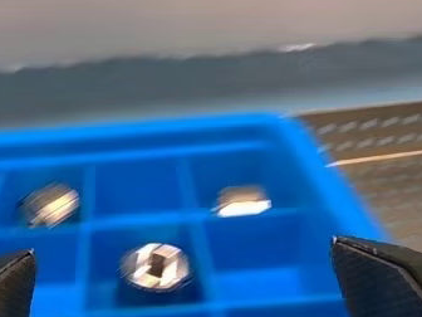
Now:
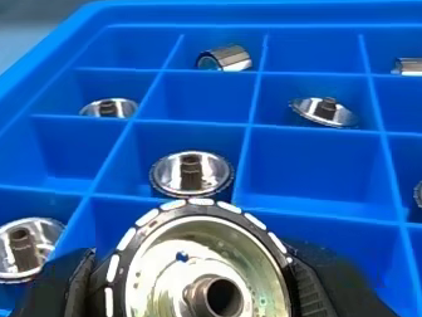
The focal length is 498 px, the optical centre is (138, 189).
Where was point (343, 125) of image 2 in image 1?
[179, 283]
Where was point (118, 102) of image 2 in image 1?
out of view
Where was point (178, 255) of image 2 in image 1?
out of view
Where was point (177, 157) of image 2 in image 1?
out of view
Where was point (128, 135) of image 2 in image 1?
out of view
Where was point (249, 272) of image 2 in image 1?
out of view
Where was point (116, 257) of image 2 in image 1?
out of view
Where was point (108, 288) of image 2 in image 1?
out of view
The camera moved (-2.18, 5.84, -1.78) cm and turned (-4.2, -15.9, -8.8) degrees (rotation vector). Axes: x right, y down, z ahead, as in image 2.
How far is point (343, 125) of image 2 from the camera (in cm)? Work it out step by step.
Same point in image 1: (179, 283)
Lens distortion: small
With the camera's turn undone = (179, 283) rotated by (4.2, 15.9, 8.8) degrees = (310, 266)
Shift in y = 266 − 125 = 141 px
Pixels from centre = 266 − 189 = 77 px
Depth = (focal length × move down − pixels from centre × move ahead) ÷ shift = (498 × 5.84 − 77 × (-1.78)) ÷ 141 = (2908.32 − (-137.06)) ÷ 141 = 3045.38 ÷ 141 = 21.6 cm
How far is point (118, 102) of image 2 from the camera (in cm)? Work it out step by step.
Same point in image 1: out of view, so can't triangulate
Depth ≈ 24.6 cm
